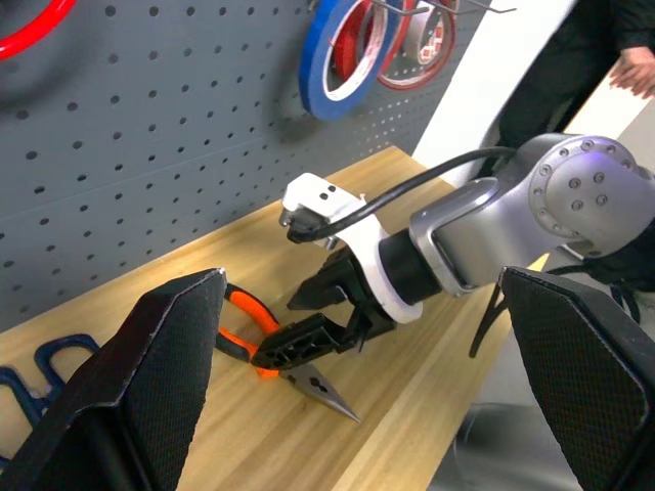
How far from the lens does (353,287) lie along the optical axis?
0.27 m

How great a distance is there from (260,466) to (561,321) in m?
0.26

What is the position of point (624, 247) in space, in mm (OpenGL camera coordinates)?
(175, 2, -231)

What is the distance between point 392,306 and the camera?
257 millimetres

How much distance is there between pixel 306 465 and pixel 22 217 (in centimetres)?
25.3

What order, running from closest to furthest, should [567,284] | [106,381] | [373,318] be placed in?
[106,381], [567,284], [373,318]

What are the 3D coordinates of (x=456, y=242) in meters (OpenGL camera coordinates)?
(0.075, 0.004, -0.227)

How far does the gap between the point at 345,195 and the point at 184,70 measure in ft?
0.46

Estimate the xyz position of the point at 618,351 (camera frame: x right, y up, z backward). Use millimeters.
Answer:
(48, -17, -64)

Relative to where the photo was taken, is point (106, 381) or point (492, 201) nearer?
point (106, 381)

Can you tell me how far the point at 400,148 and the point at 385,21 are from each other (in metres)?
0.37

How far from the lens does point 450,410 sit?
13.81 inches

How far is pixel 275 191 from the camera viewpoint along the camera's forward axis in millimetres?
481

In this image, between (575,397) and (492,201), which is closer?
(575,397)

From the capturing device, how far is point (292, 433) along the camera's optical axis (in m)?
0.30

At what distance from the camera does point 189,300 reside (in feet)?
0.27

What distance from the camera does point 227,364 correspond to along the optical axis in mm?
317

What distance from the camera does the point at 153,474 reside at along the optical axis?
0.214 ft

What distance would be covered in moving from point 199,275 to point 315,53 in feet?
0.81

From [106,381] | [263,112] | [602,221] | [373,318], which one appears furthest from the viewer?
[263,112]

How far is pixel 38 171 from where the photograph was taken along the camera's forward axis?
0.24m

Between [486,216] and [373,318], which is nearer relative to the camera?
[486,216]

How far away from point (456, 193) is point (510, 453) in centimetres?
28.3
